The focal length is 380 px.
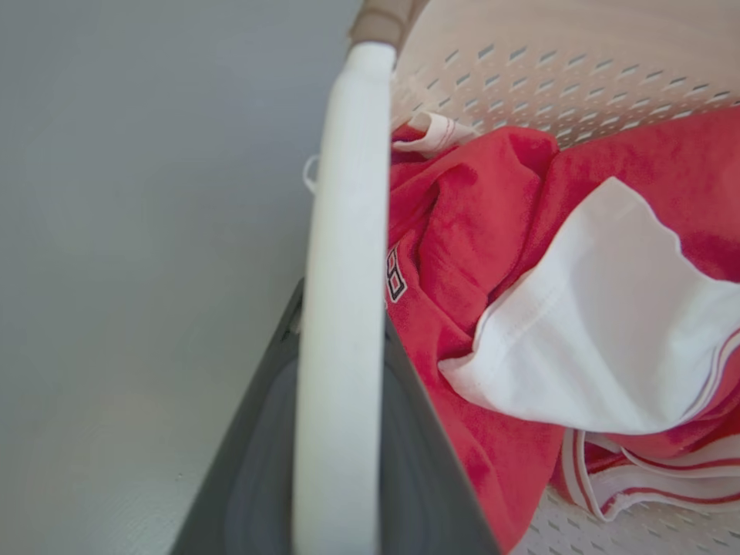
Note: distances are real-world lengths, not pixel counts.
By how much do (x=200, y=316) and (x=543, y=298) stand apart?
16.1 centimetres

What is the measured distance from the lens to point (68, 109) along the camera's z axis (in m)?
0.176

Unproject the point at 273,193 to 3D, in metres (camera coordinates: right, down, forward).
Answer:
(-0.054, -0.047, 0.206)

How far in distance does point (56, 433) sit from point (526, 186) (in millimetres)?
242

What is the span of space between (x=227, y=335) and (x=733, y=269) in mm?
216

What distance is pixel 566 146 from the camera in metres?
0.174

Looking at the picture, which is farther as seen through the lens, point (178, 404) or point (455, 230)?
point (178, 404)

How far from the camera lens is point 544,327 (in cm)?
14.0

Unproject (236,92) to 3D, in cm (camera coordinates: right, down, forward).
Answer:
(-7.4, -10.4, 20.1)

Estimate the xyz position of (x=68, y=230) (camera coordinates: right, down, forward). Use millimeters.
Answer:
(-155, -24, 176)

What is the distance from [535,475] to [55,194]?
25.4 cm

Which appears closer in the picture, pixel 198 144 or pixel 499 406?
pixel 499 406

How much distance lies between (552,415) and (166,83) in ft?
0.782

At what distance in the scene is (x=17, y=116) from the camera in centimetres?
16.8

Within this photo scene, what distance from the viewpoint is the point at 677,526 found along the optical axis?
178mm

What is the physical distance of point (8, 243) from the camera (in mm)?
167

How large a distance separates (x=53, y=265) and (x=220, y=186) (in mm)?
95

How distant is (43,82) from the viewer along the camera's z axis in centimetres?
17.2

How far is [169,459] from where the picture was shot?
187 mm

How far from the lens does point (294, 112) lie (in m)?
0.209
